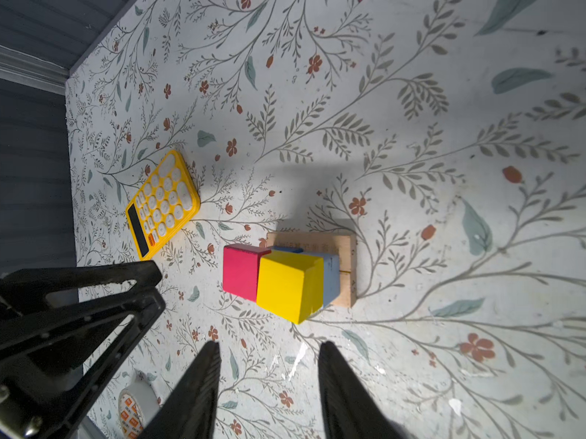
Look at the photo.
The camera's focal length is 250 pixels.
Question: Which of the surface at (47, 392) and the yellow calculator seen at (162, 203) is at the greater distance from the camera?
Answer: That would be the yellow calculator seen at (162, 203).

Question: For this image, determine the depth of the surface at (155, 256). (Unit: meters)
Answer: That's 0.342 meters.

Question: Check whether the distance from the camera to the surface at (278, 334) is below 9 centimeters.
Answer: No

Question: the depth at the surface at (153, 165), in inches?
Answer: About 13.1 inches from the camera.

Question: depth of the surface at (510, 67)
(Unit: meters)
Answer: Its depth is about 0.145 meters.

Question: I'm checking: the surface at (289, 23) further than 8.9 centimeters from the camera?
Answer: Yes

